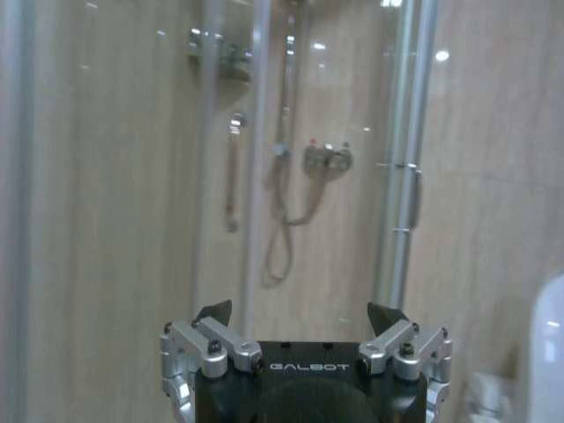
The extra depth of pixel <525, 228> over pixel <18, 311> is 573mm.
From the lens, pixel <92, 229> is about 594mm away.
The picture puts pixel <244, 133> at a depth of 539mm.
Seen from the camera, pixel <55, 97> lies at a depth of 605mm.
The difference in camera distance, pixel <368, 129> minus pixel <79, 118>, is 624mm.
